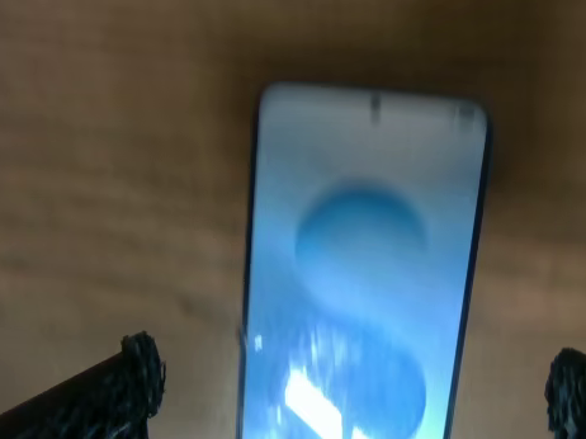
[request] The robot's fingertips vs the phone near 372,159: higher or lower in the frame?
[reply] lower
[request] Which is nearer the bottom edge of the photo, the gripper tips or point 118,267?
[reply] the gripper tips
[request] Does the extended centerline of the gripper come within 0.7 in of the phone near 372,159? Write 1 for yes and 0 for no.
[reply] 0
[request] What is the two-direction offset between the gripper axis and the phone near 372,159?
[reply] right: 0.3 in, up: 1.4 in
